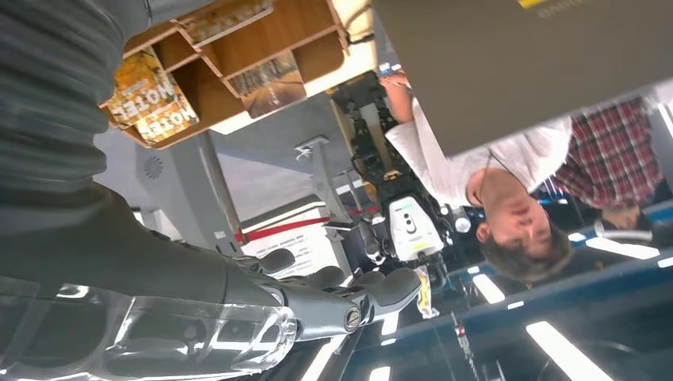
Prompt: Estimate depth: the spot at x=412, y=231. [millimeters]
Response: 2100 millimeters

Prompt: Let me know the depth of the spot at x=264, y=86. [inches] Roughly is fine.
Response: 11 inches

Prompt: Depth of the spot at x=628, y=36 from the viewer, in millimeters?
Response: 319 millimeters

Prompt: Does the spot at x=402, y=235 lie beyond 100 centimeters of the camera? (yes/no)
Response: yes

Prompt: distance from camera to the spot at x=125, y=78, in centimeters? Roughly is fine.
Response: 25 centimeters

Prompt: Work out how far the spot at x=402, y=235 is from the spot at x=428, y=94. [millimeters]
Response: 1819 millimeters

